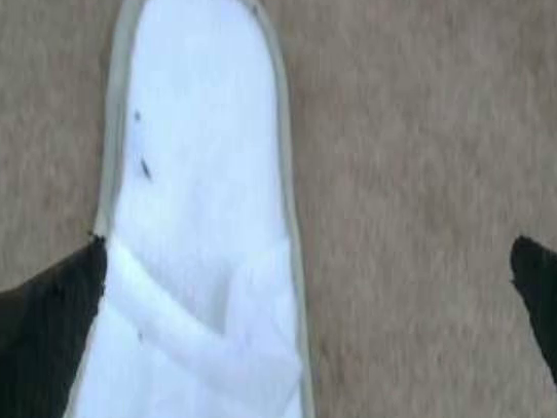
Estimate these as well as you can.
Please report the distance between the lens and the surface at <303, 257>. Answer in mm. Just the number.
225
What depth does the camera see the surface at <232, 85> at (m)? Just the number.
0.23
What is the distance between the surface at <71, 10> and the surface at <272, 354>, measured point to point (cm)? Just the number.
14
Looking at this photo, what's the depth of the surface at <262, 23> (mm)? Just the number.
247
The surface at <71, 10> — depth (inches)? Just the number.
8
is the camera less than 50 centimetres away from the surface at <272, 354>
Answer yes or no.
Yes.
